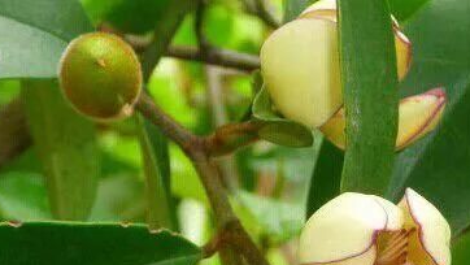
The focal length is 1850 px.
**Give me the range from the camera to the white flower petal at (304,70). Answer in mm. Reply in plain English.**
305 millimetres, roughly.

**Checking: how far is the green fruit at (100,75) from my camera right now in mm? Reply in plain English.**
Estimated at 313 millimetres.

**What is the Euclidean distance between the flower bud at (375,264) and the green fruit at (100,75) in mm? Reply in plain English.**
61 millimetres or so.

